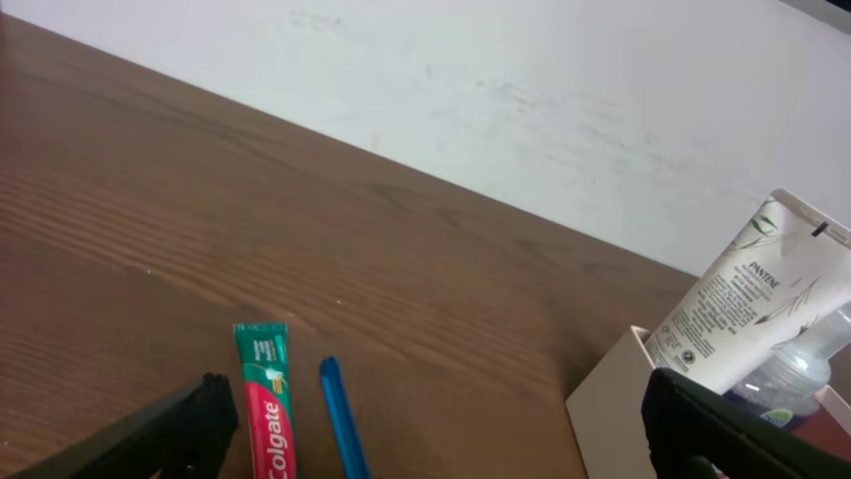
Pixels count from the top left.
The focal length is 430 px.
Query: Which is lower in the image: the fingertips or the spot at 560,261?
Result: The fingertips.
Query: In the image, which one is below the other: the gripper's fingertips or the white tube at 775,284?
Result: The gripper's fingertips.
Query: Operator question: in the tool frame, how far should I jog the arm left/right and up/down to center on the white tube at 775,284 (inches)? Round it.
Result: 7 inches right, 2 inches down.
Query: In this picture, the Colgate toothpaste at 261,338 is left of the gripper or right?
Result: Left.
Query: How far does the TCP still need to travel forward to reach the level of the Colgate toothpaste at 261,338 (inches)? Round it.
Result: 6 inches.
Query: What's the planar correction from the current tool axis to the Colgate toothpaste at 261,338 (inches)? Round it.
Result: 4 inches left, 4 inches down.
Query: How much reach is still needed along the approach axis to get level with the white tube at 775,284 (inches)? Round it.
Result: 5 inches.
